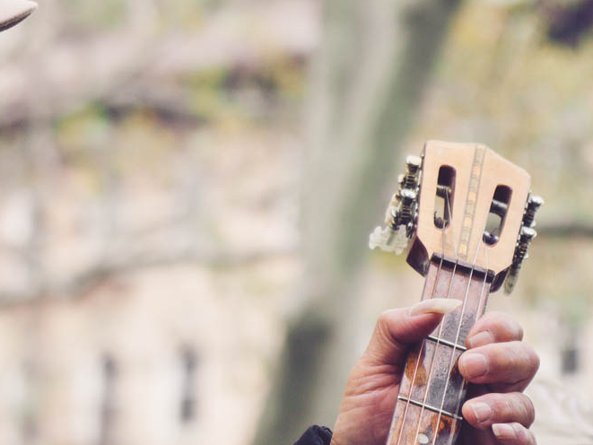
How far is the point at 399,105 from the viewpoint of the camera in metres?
6.66

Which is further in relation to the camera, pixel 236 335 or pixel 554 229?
pixel 236 335

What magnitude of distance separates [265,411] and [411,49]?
5.79 ft

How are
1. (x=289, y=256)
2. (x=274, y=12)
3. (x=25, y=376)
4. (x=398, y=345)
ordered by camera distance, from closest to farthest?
(x=398, y=345)
(x=289, y=256)
(x=274, y=12)
(x=25, y=376)

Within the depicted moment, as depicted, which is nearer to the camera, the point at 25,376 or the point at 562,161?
the point at 562,161

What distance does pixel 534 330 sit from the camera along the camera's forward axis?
13503 mm

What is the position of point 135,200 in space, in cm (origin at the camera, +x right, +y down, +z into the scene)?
(-218, -30, 1935)

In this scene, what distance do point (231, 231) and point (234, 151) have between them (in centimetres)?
216

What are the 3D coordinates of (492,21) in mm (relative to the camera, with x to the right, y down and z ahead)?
(1465, -1523, 11143)

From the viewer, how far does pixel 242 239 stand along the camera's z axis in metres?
18.7

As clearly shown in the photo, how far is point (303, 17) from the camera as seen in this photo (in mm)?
18646

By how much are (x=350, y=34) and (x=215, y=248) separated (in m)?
6.22

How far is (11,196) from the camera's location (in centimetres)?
1479

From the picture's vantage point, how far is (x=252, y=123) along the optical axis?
44.0 feet

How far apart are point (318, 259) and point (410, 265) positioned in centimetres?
466

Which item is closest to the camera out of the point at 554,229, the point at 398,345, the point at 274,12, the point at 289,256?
the point at 398,345

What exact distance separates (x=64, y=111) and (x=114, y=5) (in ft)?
4.96

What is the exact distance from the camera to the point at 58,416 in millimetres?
24569

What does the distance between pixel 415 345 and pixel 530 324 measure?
1197cm

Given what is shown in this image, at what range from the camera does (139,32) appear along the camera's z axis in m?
15.0

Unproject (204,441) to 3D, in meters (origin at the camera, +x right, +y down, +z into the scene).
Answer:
(-1.73, 4.16, 27.31)

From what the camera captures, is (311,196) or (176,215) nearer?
(311,196)

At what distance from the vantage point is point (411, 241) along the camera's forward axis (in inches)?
73.2
